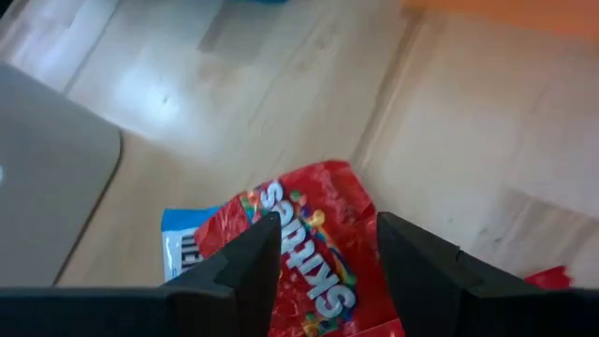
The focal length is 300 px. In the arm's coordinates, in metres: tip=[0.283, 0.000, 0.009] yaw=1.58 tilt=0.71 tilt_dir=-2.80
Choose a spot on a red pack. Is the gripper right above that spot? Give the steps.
Red pack: pixel (309, 248)
Where the gripper would land: (334, 227)
Offset right in the picture ≈ -0.010 m
Offset up in the picture ≈ -0.007 m
Picture right, in the arm's axes = (cos(yaw), sin(yaw)) = (cos(1.58), sin(1.58)) = (-0.009, 1.000)
Picture up, in the arm's axes = (-sin(yaw), cos(yaw)) = (-1.000, -0.009)
Move = offset right × picture right + offset up × picture up = -0.010 × (-0.009, 1.000) + (-0.007) × (-1.000, -0.009) = (0.007, -0.010) m
New position = tip + move = (0.283, 0.000) + (0.007, -0.010) = (0.290, -0.010) m
Distance to move = √(0.007² + (-0.010)²) = 0.012 m
Lined up (within 0.02 m)? 0.012 < 0.02, so yes
